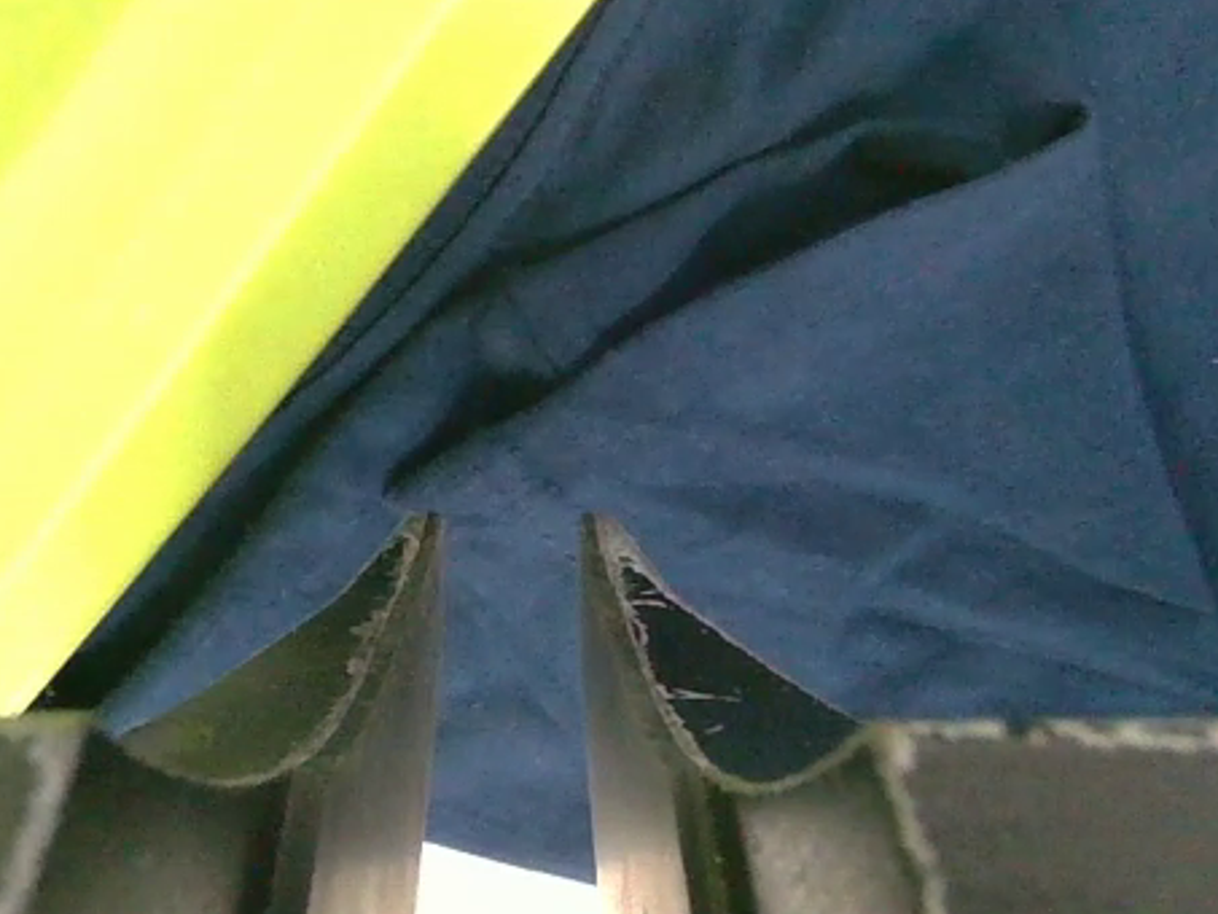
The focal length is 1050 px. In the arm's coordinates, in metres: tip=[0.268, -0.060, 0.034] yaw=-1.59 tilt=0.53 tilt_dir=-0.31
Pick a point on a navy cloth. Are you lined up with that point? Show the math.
Navy cloth: at (907, 262)
Where the gripper would land: (473, 459)
Gap right in the image ≈ 0.071 m
Gap up in the image ≈ 0.031 m
Image right, in the arm's axes = (cos(yaw), sin(yaw)) = (cos(-1.59), sin(-1.59)) = (-0.019, -1.000)
Image up, in the arm's axes = (-sin(yaw), cos(yaw)) = (1.000, -0.019)
Move = gap right × image right + gap up × image up = 0.071 × (-0.019, -1.000) + 0.031 × (1.000, -0.019) = (0.030, -0.072) m
Goal = tip + move = (0.268, -0.060) + (0.030, -0.072) = (0.298, -0.132) m
Distance to move = √(0.030² + (-0.072)²) = 0.078 m
Lined up (within 0.02 m)? 0.078 ≥ 0.02, so no
